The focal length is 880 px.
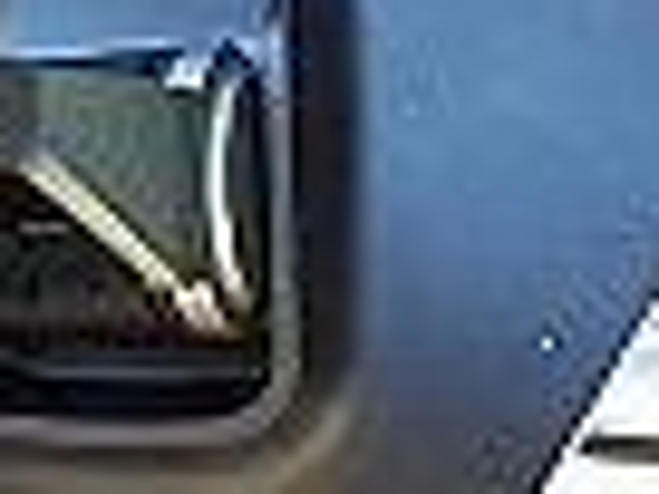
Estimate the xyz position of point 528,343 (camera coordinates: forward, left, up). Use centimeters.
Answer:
(38.4, -8.4, -4.1)

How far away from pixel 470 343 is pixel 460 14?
148mm

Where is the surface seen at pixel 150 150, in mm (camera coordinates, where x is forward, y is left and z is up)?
(309, 65, 35)

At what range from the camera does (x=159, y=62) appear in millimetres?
352

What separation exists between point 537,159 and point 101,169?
196 millimetres

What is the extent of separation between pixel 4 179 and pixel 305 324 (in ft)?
0.53

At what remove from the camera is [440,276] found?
1.282ft

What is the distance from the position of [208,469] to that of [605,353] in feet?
0.60

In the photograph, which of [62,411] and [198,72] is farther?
[62,411]

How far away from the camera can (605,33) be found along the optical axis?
0.39m

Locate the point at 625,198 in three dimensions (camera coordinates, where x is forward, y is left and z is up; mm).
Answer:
(380, -125, 21)

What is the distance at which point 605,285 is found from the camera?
37.9 cm

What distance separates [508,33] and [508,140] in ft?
0.16

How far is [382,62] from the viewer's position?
0.40 meters

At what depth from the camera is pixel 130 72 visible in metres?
0.37

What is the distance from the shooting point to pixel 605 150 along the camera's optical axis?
383 mm

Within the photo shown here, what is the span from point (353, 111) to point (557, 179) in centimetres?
9.5

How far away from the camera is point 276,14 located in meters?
0.38

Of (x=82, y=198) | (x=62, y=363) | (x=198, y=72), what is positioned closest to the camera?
(x=82, y=198)

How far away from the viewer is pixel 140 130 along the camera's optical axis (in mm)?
303

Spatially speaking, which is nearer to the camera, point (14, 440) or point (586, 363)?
point (586, 363)

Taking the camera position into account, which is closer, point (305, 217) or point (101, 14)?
point (305, 217)

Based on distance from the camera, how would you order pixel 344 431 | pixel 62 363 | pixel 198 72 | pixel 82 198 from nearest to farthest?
pixel 82 198 → pixel 198 72 → pixel 344 431 → pixel 62 363
